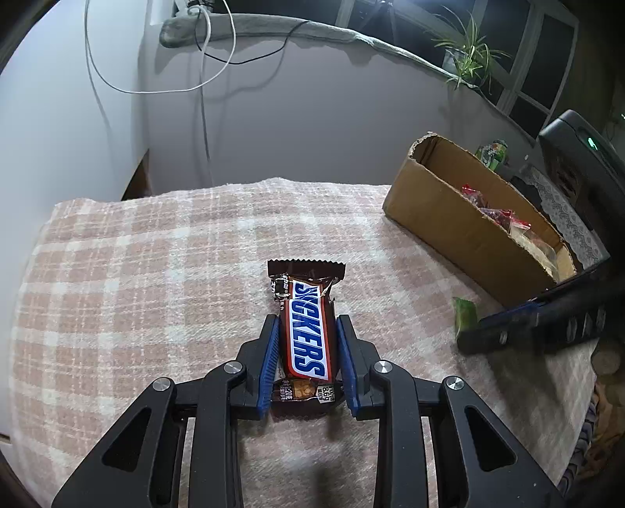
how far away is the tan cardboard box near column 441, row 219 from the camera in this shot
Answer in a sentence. Its depth is about 17.1 centimeters.
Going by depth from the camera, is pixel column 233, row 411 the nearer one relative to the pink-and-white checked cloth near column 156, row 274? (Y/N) Y.
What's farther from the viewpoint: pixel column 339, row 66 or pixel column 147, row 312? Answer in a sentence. The more distant is pixel column 339, row 66.
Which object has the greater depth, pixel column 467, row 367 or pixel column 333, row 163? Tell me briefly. Pixel column 333, row 163.
